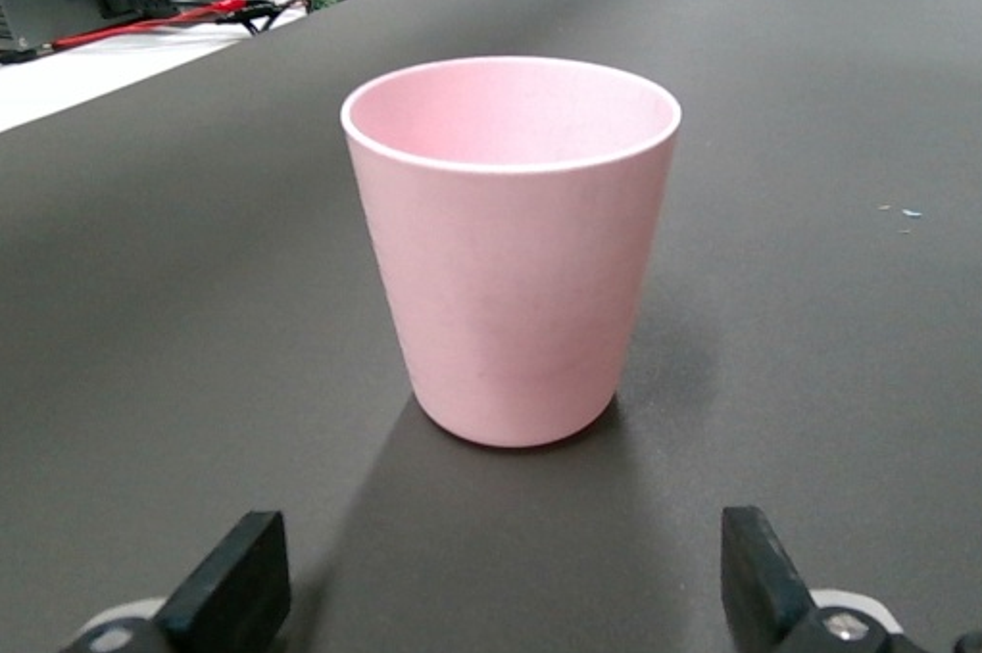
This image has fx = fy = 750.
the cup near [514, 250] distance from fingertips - 3 inches.
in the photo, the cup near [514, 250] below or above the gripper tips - Above.
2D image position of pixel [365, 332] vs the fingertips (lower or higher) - Higher.
